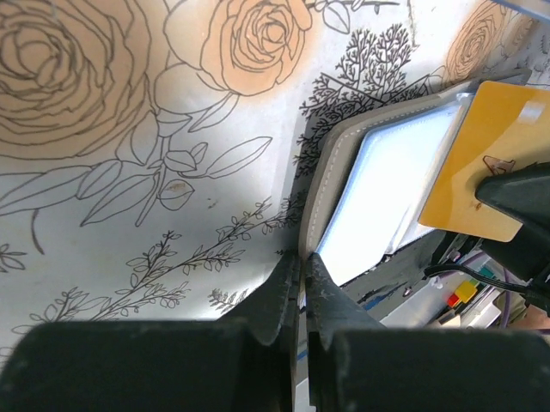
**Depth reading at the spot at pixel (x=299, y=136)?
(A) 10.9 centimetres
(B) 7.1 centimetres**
A

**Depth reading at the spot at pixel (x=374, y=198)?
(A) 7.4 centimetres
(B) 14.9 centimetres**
B

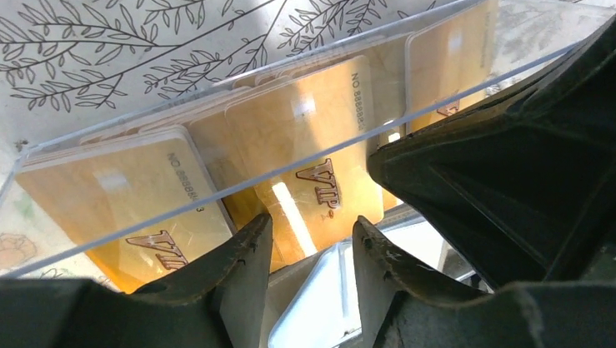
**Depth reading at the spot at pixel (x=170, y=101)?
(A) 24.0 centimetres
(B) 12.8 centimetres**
B

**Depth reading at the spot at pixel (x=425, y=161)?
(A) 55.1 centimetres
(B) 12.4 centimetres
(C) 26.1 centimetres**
B

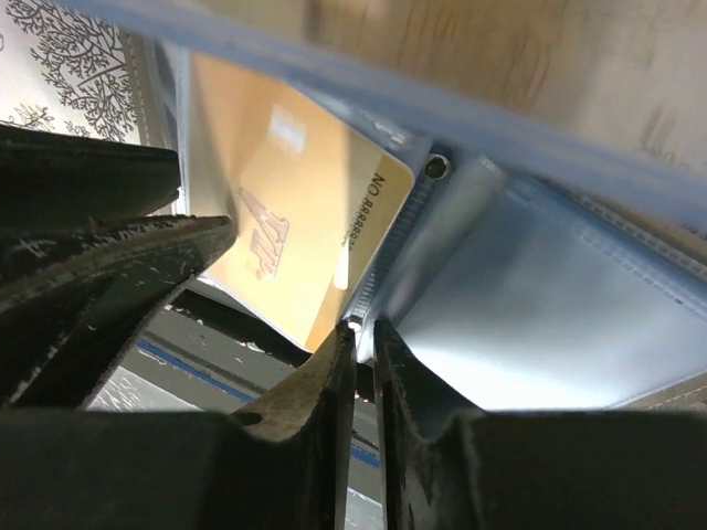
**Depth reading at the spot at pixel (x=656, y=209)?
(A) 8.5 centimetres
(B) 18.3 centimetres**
A

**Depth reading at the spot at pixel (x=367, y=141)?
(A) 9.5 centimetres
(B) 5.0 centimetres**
A

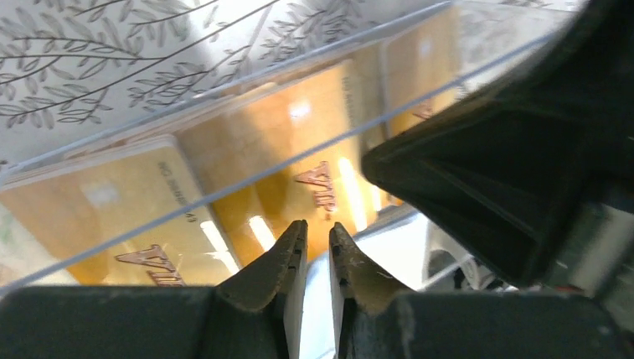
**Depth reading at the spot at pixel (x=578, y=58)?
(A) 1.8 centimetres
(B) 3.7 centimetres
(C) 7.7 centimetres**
C

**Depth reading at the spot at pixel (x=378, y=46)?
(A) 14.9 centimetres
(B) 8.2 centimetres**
A

